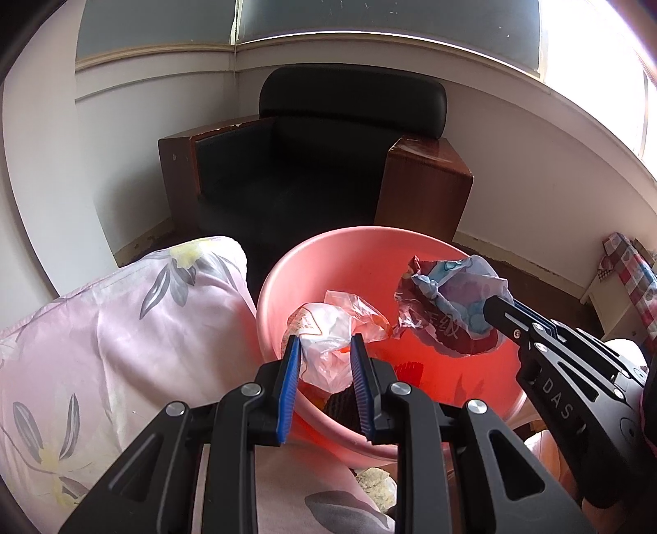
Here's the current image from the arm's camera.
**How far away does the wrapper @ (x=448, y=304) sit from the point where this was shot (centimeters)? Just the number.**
16

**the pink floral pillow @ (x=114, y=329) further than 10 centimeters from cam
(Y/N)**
Y

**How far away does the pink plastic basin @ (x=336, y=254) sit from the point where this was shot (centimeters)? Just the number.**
25

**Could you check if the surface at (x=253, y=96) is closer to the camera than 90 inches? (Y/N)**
Y

